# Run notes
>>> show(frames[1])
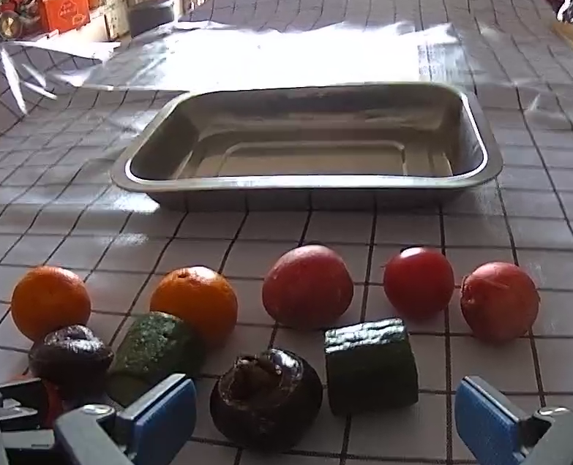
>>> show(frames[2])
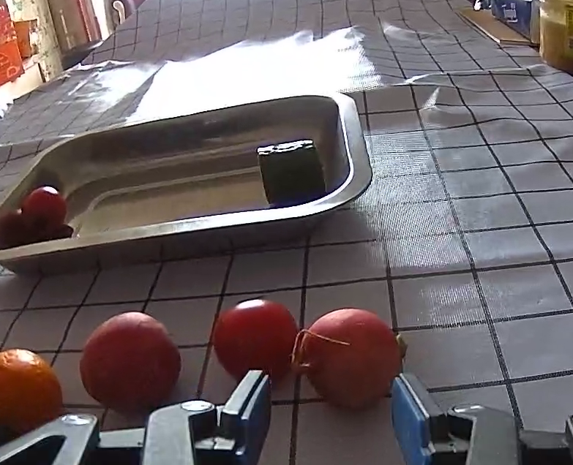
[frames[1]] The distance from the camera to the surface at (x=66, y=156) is 46.7 centimetres.
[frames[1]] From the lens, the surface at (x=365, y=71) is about 52.8 centimetres away.
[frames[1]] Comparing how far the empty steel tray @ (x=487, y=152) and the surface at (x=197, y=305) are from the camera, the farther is the empty steel tray @ (x=487, y=152).
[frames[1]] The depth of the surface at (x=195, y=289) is 23.8 centimetres.
